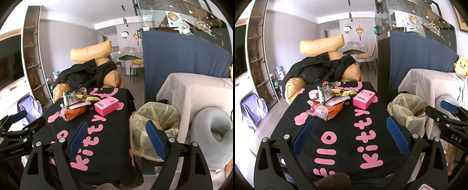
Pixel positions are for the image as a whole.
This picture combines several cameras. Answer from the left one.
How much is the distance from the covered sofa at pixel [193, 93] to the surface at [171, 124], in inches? 6.2
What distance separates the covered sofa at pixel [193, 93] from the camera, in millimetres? 266
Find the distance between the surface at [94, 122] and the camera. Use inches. 15.5
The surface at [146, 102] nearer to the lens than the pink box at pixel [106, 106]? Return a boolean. False
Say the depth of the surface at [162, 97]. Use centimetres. 57.3
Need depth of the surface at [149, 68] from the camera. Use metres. 0.520
